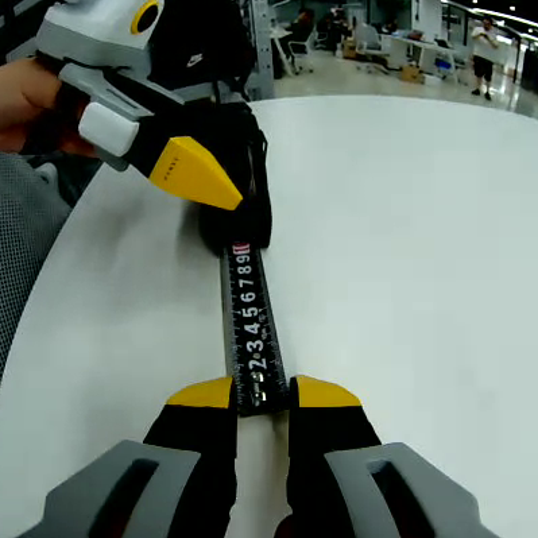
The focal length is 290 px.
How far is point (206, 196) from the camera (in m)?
0.150
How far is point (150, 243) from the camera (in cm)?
22.3
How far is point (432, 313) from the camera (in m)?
0.150
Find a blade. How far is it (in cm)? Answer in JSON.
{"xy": [252, 324], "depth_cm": 14.2}
